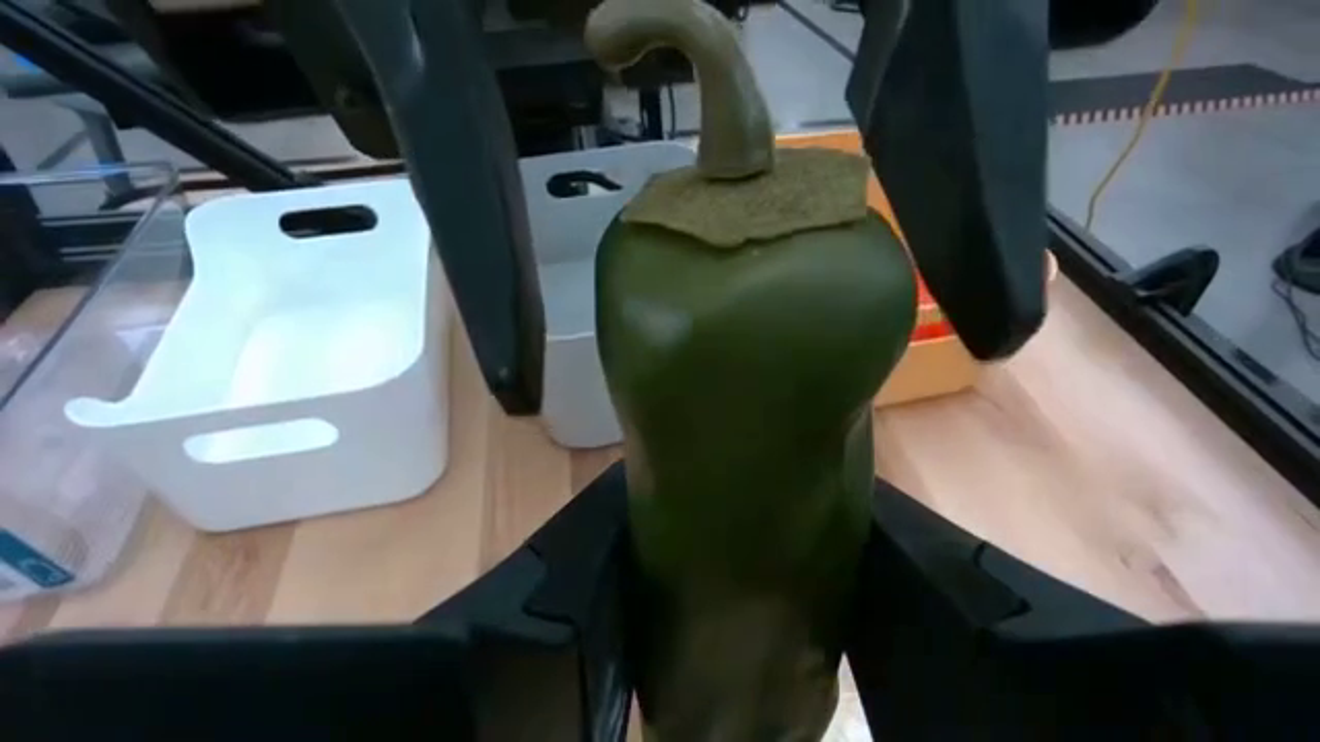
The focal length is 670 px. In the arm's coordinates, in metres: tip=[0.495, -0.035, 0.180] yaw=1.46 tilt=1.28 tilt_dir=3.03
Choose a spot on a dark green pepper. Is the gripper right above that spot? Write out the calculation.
Dark green pepper: at (753, 326)
Where the gripper would land: (734, 488)
Error right in the image ≈ -0.001 m
Error up in the image ≈ -0.023 m, after correcting for the viewing angle (in raw pixels, the point is above the landing spot)
Image right, in the arm's axes = (cos(yaw), sin(yaw)) = (cos(1.46), sin(1.46)) = (0.111, 0.994)
Image up, in the arm's axes = (-sin(yaw), cos(yaw)) = (-0.994, 0.111)
Move = error right × image right + error up × image up = -0.001 × (0.111, 0.994) + (-0.023) × (-0.994, 0.111) = (0.023, -0.004) m
Goal = tip + move = (0.495, -0.035) + (0.023, -0.004) = (0.518, -0.039) m
Distance to move = √(0.023² + (-0.004)²) = 0.023 m
Lined up (within 0.02 m)? 0.023 ≥ 0.02, so no
